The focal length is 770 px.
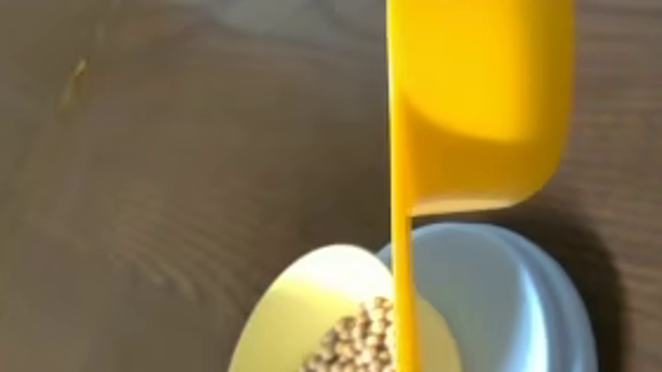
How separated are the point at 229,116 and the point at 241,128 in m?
0.031

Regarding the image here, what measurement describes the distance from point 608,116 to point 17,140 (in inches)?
32.27

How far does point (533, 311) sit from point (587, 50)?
15.2 centimetres

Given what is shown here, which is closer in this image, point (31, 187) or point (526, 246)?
point (526, 246)

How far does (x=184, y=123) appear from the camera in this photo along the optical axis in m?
0.711

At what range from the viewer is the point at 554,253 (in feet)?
1.124

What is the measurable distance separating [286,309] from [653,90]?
195 millimetres

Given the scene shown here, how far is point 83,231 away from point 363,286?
0.524 metres

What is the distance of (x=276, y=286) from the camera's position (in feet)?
1.156

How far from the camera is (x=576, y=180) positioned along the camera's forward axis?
35.0cm

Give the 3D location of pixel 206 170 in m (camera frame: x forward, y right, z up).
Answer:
(0.643, -0.101, 0.012)

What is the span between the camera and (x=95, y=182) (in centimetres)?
82.3

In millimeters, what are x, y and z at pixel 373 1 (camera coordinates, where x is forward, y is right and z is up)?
(548, 31, 130)

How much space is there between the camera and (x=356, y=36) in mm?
547

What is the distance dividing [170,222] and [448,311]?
1.252ft

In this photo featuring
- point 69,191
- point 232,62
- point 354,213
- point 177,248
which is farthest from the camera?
point 69,191

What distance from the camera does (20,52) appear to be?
3.216 feet

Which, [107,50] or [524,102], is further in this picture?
[107,50]

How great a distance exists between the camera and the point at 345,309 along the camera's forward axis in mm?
353

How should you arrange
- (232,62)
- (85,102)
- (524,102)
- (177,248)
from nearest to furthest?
(524,102), (177,248), (232,62), (85,102)

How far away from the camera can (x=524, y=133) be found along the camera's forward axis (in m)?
0.111

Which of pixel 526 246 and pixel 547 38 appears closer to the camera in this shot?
pixel 547 38

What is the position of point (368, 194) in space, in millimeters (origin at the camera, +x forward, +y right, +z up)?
(467, 24, -5)
